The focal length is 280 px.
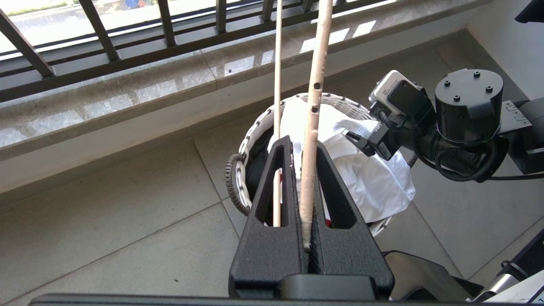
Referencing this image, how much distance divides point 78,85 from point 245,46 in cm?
41.9

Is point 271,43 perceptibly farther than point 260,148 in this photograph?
Yes

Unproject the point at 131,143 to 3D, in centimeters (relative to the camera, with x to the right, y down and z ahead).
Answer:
(-40.5, -3.7, 80.2)

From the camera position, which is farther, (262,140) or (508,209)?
(508,209)

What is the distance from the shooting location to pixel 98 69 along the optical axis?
0.608m

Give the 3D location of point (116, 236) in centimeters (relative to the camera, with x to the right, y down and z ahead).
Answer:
(-44.4, 23.3, 79.5)

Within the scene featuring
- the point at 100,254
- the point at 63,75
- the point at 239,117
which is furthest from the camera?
the point at 239,117

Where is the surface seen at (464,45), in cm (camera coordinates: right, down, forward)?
(93.8, -53.3, 133.5)

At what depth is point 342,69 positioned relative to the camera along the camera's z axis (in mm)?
1060

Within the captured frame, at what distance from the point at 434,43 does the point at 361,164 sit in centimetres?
109.0

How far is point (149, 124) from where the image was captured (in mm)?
768

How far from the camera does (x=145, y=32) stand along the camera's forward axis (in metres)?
0.657

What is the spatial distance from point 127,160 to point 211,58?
41.9cm

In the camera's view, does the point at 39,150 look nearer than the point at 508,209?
Yes

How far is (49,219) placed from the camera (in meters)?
0.775

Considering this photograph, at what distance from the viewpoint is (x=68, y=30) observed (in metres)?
0.578

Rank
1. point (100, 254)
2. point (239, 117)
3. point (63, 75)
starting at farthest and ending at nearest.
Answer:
point (239, 117)
point (100, 254)
point (63, 75)

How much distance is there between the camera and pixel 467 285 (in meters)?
0.691

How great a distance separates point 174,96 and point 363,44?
0.680 meters

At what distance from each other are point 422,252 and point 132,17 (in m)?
1.108

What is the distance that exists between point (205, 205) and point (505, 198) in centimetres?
115.9

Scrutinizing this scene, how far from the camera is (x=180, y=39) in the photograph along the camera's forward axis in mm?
667

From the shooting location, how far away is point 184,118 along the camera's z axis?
833 mm
